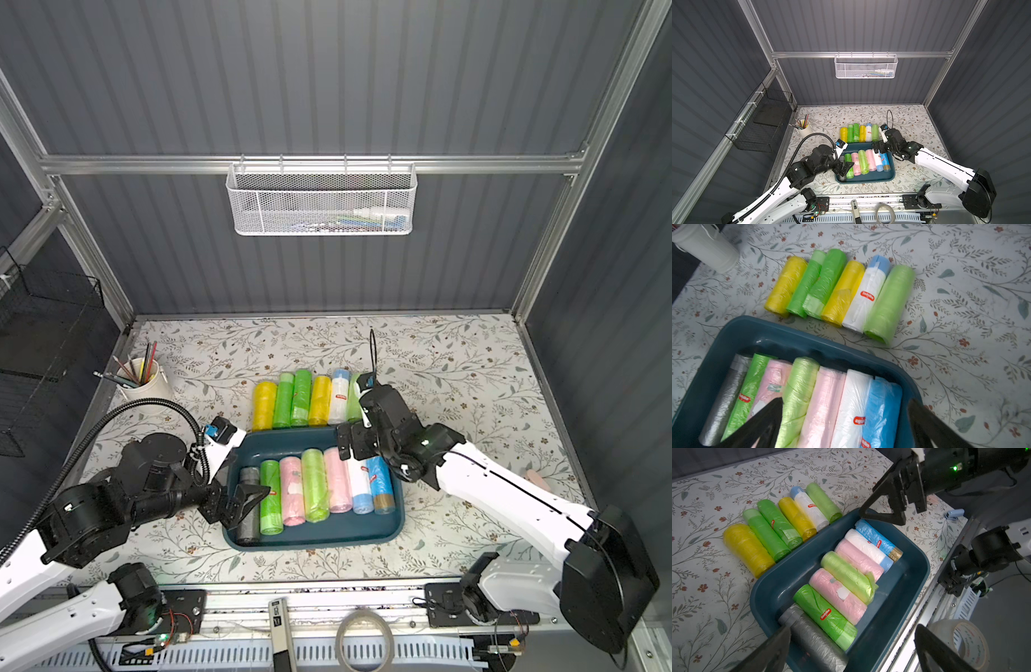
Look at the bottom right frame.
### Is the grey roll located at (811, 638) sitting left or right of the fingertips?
Left, judging by the image.

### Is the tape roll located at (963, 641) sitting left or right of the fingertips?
Right, judging by the image.

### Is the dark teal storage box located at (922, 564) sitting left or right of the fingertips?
Right, judging by the image.

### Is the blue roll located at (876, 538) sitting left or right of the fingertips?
Right, judging by the image.

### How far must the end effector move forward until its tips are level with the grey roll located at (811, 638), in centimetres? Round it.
Approx. 8 centimetres.

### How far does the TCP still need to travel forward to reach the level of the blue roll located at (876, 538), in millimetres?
Looks like 274 millimetres.

